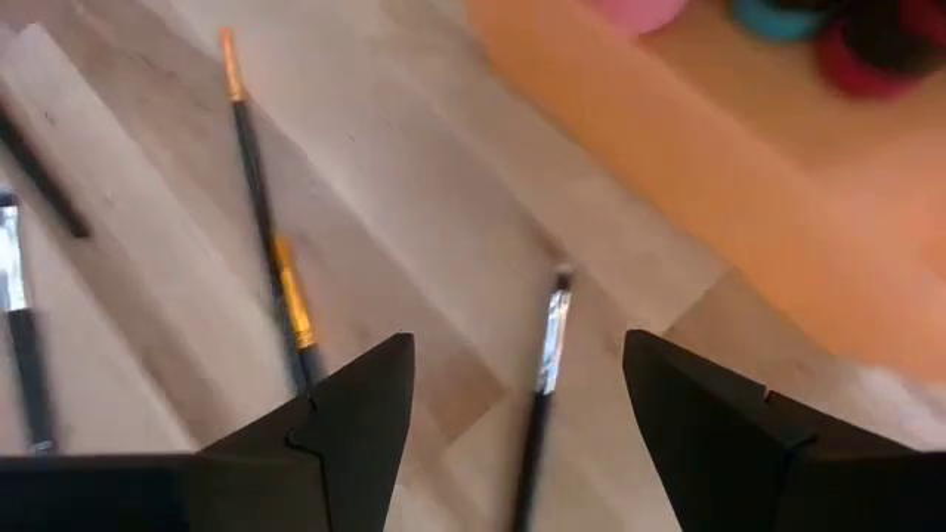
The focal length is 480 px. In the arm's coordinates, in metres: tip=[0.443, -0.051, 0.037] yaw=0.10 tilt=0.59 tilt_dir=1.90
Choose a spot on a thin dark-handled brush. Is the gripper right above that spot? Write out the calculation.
Thin dark-handled brush: pixel (559, 300)
Where the gripper would land: (536, 353)
Offset right in the image ≈ 0.008 m
Offset up in the image ≈ 0.016 m
Image right, in the arm's axes = (cos(yaw), sin(yaw)) = (cos(0.10), sin(0.10)) = (0.995, 0.100)
Image up, in the arm's axes = (-sin(yaw), cos(yaw)) = (-0.100, 0.995)
Move = offset right × image right + offset up × image up = 0.008 × (0.995, 0.100) + 0.016 × (-0.100, 0.995) = (0.006, 0.017) m
Goal = tip + move = (0.443, -0.051) + (0.006, 0.017) = (0.449, -0.034) m
Length of the move = √(0.006² + 0.017²) = 0.018 m
Lined up (within 0.02 m)? 0.018 < 0.02, so yes
